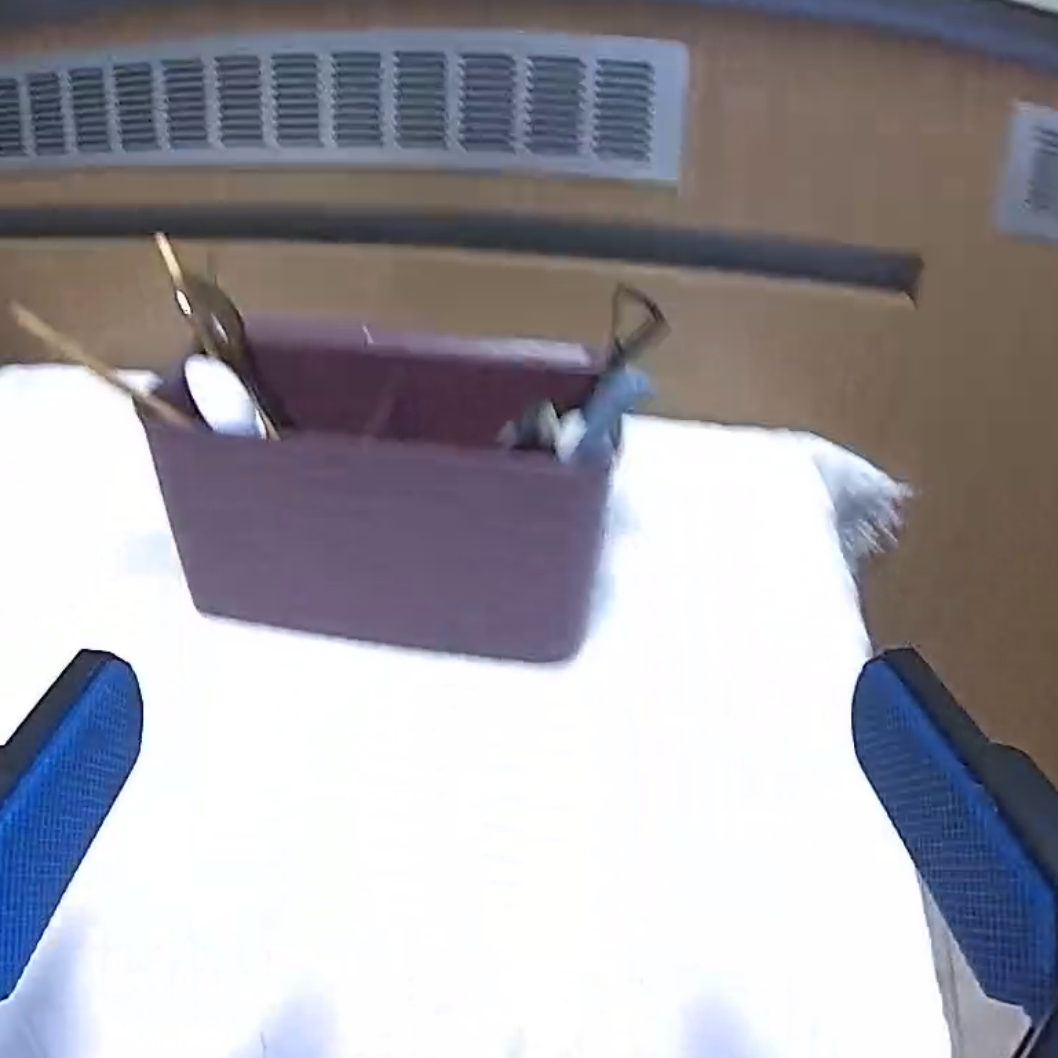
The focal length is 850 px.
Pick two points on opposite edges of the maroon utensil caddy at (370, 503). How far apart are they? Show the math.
Actual span ≈ 13.1 cm
Edge pixels: (359, 639), (386, 333)
Apparent span = √((386 − 359)² + (639 − 333)²) = 307 px
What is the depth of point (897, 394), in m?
0.492
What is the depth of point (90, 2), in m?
0.449
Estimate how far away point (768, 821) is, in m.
0.271
